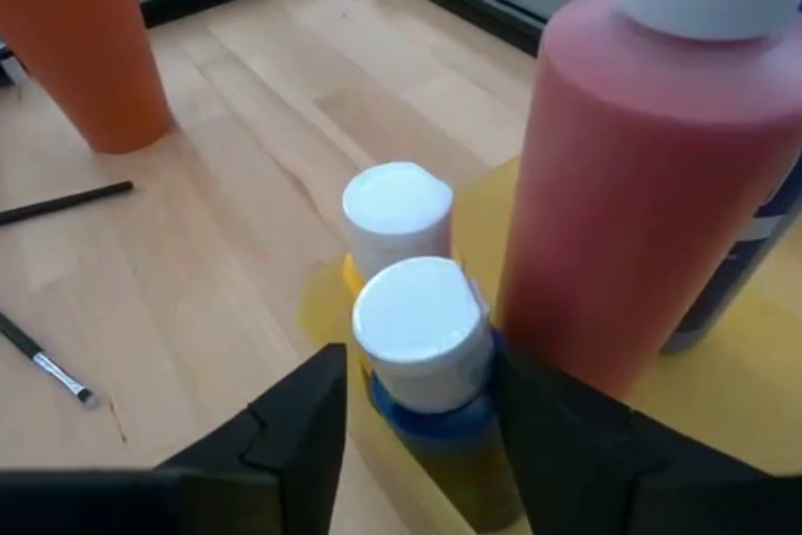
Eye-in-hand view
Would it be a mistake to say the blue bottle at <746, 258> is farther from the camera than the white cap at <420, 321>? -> No.
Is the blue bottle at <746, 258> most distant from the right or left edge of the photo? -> Left.
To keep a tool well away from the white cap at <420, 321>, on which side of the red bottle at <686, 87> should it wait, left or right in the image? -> Right.
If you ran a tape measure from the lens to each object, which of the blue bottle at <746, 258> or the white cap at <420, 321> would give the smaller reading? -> The white cap.
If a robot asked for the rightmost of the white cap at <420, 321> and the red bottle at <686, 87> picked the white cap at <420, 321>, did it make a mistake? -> Yes.
